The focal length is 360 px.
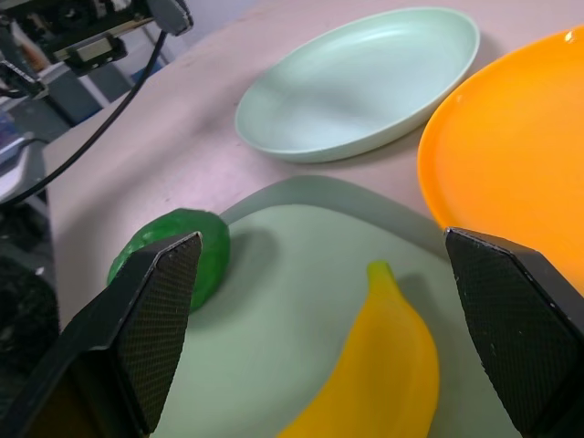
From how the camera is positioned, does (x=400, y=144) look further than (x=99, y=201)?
No

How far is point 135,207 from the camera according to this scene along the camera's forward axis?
326 millimetres

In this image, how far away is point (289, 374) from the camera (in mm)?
159

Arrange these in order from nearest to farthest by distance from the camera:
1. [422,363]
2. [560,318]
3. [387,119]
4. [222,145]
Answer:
[560,318] → [422,363] → [387,119] → [222,145]

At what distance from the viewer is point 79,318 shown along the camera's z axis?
0.06 m

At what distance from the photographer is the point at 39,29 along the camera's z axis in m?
0.21

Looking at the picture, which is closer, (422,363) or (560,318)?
(560,318)

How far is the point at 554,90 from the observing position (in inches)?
7.97

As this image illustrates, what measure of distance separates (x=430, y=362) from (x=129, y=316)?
4.05 inches

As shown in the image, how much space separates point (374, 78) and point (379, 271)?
0.653 ft

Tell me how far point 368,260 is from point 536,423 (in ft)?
0.38

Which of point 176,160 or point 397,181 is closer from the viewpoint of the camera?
point 397,181

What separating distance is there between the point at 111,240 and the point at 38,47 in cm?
15.4

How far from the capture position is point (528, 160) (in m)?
0.18

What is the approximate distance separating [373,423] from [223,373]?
0.278 ft

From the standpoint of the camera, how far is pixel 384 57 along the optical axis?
1.003 feet

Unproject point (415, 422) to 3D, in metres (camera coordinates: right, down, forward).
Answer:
(0.040, 0.064, 0.110)

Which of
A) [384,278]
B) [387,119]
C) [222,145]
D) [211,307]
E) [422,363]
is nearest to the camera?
[422,363]

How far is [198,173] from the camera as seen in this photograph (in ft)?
1.04

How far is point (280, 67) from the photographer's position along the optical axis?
1.152ft

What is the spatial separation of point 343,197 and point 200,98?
292 millimetres

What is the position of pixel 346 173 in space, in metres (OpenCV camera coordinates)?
(0.038, -0.028, 0.233)

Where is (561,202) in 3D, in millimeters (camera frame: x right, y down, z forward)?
(123, -7, 159)
